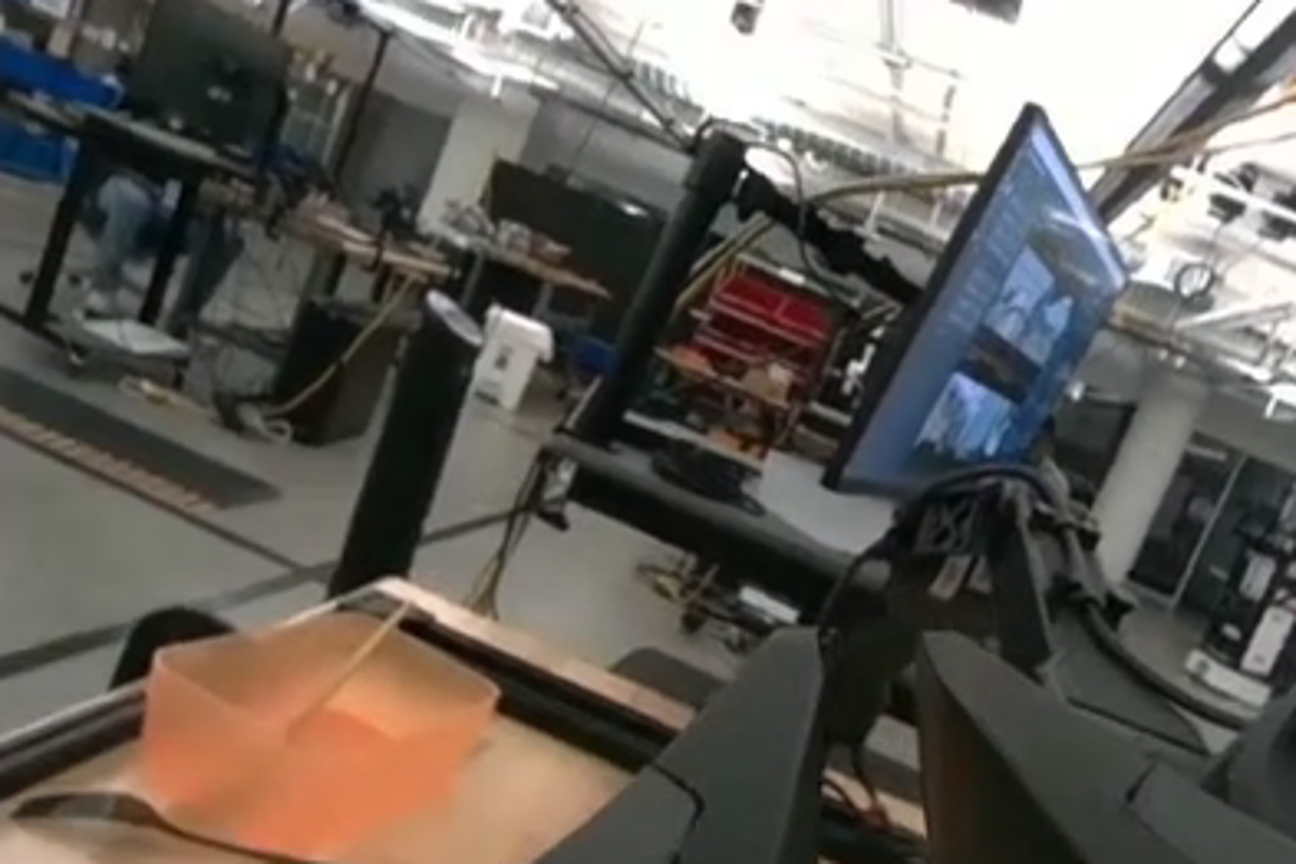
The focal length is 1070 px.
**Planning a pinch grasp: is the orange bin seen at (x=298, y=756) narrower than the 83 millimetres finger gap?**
No

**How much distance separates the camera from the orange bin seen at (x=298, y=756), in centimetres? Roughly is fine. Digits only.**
55

